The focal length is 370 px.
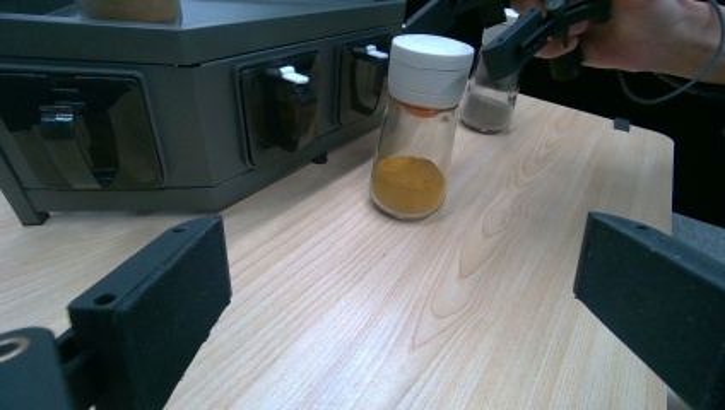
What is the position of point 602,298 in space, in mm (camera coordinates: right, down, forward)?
(55, 21, 84)

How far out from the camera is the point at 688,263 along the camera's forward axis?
6.6 centimetres

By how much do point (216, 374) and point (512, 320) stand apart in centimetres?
17.2

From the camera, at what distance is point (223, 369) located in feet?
0.601

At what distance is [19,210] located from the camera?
0.256 metres

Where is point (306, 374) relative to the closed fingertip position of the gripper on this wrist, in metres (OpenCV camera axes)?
(-0.038, 0.077, 0.072)

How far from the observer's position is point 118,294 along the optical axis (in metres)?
0.060

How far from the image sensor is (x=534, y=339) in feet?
0.721

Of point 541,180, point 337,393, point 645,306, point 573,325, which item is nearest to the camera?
point 645,306

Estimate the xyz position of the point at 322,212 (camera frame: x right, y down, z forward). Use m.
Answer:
(-0.033, 0.005, 0.306)

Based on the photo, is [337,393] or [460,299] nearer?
[337,393]

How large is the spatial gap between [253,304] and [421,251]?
0.407 feet

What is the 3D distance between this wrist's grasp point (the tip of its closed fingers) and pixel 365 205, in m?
0.207

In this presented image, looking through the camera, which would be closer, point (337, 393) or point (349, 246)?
point (337, 393)

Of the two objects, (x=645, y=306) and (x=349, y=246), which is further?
(x=349, y=246)

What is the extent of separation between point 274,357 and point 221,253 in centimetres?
12.4

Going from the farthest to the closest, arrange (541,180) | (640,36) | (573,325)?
(541,180) → (640,36) → (573,325)

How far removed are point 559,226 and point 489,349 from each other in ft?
0.544

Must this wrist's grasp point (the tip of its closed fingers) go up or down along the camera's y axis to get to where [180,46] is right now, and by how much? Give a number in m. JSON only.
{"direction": "up", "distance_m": 0.104}

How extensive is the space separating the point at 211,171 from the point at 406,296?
165mm

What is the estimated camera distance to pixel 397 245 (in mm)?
280

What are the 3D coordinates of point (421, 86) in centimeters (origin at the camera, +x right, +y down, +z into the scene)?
(3.8, -7.9, 24.3)

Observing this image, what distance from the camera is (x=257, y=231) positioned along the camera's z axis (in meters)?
0.276

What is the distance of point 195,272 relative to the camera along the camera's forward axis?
77 millimetres

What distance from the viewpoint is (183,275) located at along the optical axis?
7.3cm

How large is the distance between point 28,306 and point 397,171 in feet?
0.788

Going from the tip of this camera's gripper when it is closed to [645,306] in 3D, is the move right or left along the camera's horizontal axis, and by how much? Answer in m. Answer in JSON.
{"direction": "right", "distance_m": 0.047}
